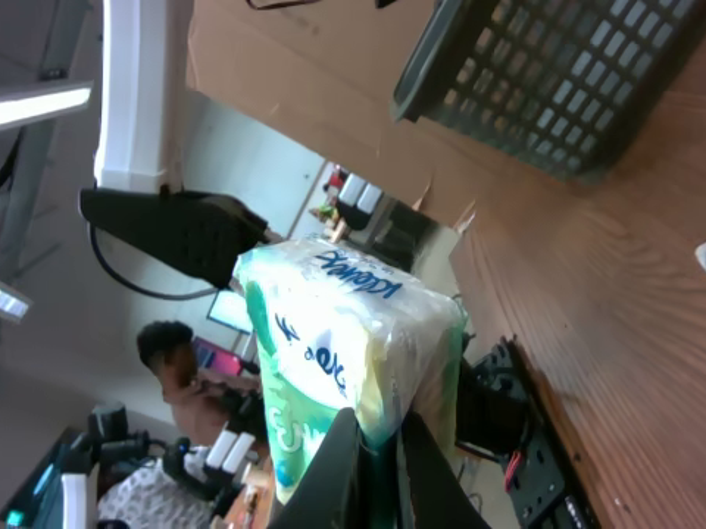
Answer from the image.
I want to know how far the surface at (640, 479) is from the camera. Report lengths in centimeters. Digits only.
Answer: 36.7
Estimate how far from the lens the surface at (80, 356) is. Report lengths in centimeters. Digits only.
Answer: 459.2
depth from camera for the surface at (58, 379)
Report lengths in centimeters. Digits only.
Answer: 468.5
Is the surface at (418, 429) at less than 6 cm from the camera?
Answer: Nope
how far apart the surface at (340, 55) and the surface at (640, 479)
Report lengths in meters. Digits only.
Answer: 0.826
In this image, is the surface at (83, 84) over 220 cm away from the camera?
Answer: Yep
